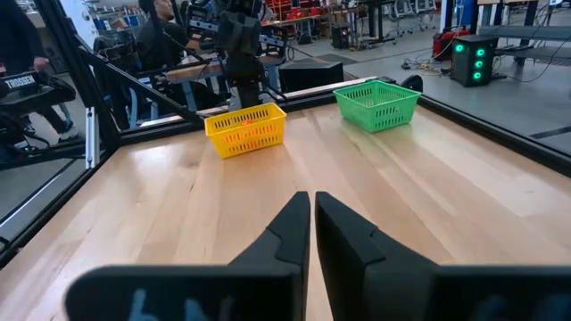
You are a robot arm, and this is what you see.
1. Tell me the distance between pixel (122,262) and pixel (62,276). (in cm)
around 6.7cm
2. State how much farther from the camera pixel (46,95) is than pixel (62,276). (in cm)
around 38.5cm
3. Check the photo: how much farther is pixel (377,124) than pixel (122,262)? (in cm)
around 19.9cm
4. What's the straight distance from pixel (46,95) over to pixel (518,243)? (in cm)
around 95.8cm
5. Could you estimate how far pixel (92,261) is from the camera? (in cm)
around 34.4cm
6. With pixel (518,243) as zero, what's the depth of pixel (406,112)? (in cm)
around 26.6cm
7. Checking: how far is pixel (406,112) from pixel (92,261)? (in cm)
around 54.0cm
